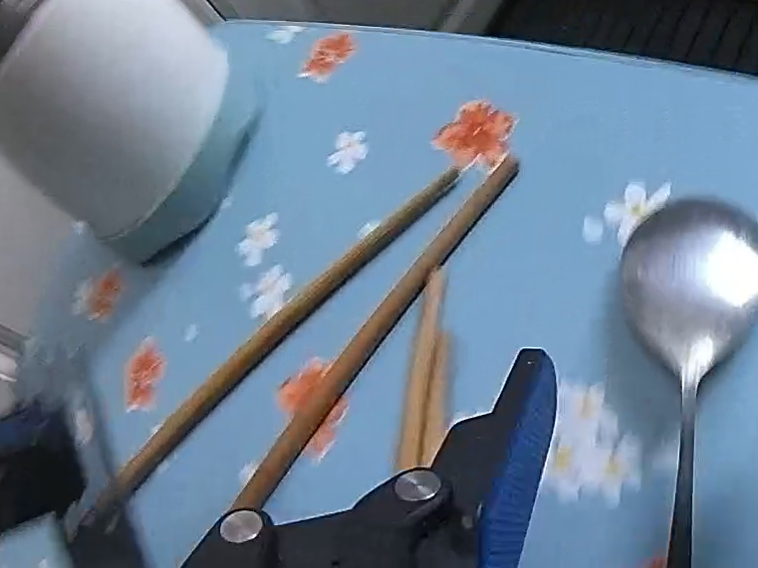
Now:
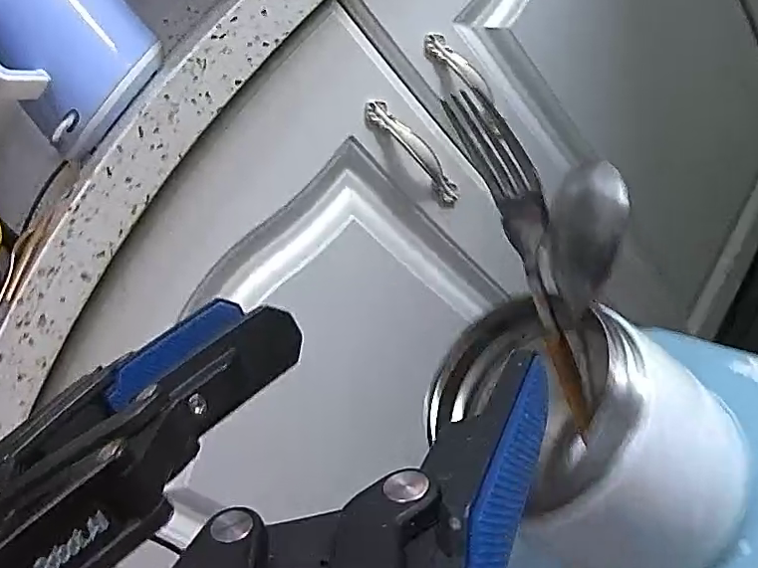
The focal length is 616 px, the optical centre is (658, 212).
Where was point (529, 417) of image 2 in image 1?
on the gripper
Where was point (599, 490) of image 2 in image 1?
[20, 54]
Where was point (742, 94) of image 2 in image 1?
out of view
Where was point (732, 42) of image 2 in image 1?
out of view
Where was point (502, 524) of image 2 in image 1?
on the gripper
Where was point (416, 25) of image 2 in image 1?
out of view
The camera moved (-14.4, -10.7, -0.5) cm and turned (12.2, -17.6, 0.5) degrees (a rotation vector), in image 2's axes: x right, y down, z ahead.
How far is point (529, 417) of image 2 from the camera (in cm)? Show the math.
Same point in image 1: it moves with the camera, so can't triangulate
Estimated depth ≈ 10.4 cm
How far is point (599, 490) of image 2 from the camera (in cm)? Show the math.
Same point in image 1: (20, 54)
Lens distortion: too large to triangulate
Estimated depth ≈ 18.0 cm
